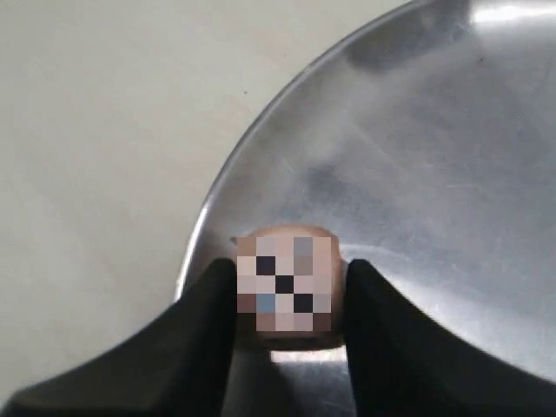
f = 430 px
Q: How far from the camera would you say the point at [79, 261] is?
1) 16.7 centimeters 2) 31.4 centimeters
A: 1
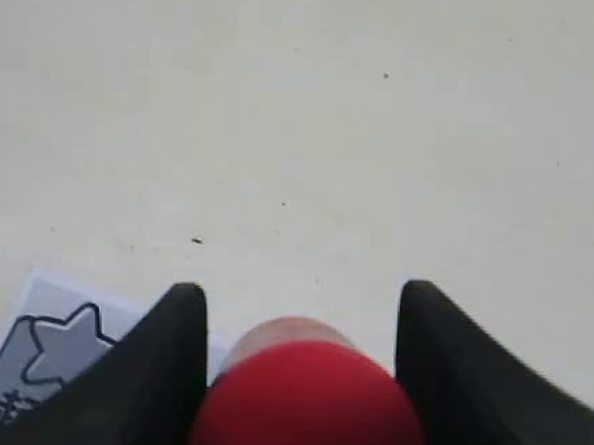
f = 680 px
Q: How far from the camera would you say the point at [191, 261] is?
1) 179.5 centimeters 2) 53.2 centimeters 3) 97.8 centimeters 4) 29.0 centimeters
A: 4
